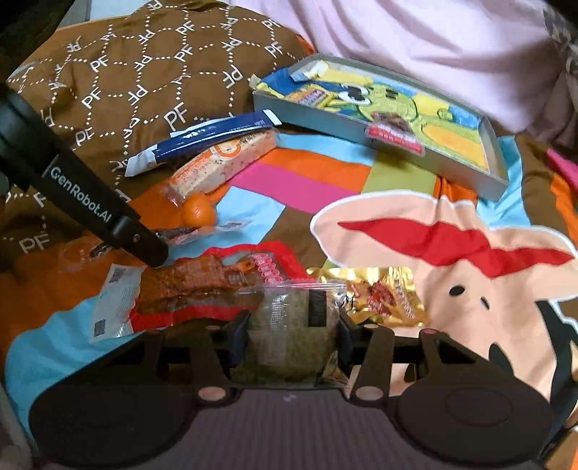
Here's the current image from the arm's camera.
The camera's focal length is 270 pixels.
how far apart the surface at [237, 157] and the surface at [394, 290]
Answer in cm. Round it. approximately 19 centimeters
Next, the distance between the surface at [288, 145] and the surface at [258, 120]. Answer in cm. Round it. approximately 5 centimeters
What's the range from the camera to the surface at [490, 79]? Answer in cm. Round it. approximately 34 centimeters
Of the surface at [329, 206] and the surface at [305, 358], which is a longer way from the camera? the surface at [329, 206]
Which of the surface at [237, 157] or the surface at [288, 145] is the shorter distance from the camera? the surface at [237, 157]
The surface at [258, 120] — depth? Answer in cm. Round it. approximately 26 centimeters
